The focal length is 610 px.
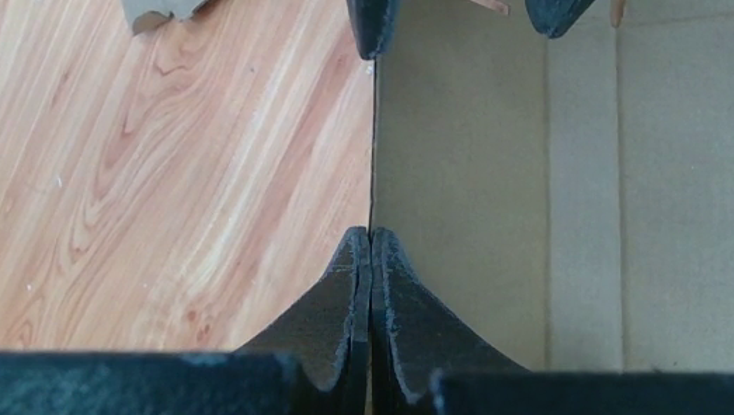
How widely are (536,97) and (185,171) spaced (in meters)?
0.18

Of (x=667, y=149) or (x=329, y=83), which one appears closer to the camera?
(x=667, y=149)

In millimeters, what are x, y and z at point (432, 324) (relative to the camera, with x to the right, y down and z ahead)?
(10, 17, 90)

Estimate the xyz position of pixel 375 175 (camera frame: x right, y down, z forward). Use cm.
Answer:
(0.2, -0.8, 15.7)

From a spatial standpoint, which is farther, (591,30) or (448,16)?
(591,30)

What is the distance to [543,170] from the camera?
0.22 m

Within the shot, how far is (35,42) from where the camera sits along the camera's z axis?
378 mm

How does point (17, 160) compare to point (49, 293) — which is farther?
point (17, 160)

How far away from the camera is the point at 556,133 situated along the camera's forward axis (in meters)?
0.22

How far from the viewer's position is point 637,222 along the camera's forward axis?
0.21 meters

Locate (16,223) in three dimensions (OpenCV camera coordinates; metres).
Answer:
(-0.212, 0.009, 0.369)

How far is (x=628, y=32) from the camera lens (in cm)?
21.3

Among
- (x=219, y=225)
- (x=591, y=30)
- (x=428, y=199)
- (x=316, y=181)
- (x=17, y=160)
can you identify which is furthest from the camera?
(x=17, y=160)

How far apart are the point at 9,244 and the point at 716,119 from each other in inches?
14.90

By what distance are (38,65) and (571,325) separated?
1.130 ft

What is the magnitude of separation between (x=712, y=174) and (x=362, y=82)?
0.14 metres

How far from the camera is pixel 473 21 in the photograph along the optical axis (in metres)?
0.19

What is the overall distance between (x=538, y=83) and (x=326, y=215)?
10.6 cm

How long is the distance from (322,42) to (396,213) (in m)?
0.14

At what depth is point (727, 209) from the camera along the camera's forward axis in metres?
0.20

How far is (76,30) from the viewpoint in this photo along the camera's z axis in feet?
1.18

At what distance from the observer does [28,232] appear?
36.3 cm

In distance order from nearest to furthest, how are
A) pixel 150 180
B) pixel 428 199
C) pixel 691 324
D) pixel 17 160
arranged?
1. pixel 428 199
2. pixel 691 324
3. pixel 150 180
4. pixel 17 160
